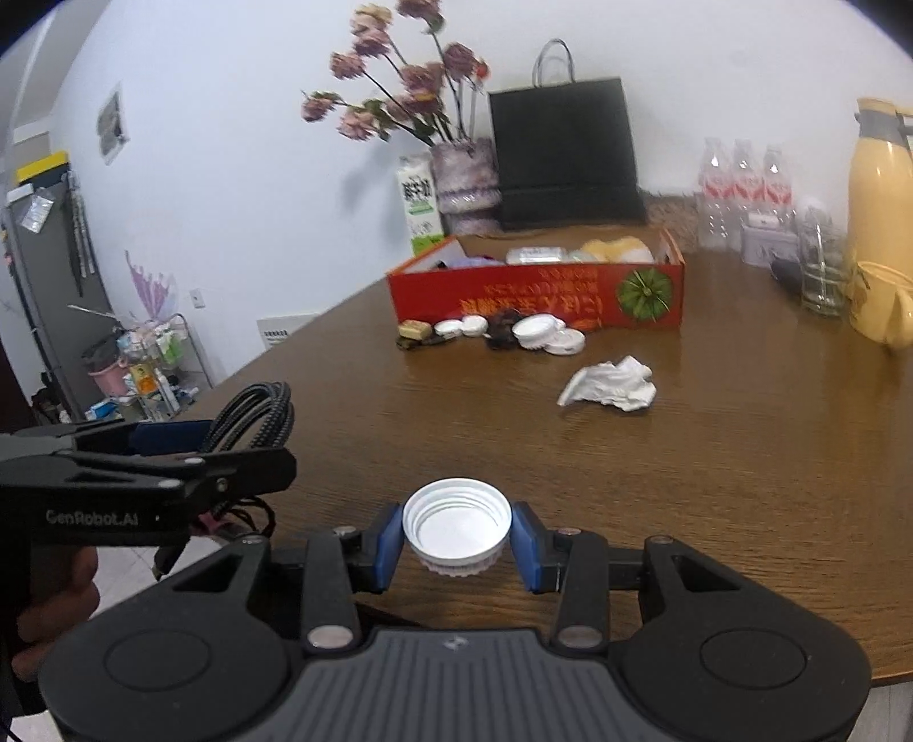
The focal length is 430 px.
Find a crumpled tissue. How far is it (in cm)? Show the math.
Location: (610, 384)
Edges: (605, 406), (609, 361)
Size in pixels = √((609 - 605)² + (406 - 361)²) = 45 px
Real size ≈ 3.2 cm
Distance = focal length · real size / size in pixels = 430 · 3.2 / 45 = 30.6 cm
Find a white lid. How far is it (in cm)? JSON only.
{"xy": [456, 528], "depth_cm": 13.8}
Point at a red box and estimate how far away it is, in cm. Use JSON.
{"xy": [536, 296], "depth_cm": 42.7}
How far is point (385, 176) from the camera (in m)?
0.907
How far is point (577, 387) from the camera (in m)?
0.293
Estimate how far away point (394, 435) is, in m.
0.324
